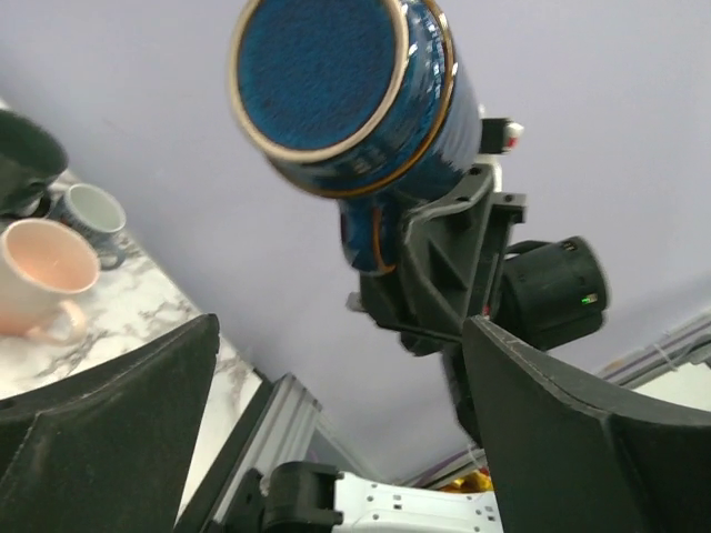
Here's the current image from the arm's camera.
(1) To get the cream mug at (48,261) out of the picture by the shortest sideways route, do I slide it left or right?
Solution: left
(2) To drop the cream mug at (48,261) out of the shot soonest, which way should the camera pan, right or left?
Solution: right
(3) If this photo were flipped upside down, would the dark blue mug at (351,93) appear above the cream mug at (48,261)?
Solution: no
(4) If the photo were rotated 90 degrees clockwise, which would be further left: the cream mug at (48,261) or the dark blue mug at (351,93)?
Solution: the cream mug
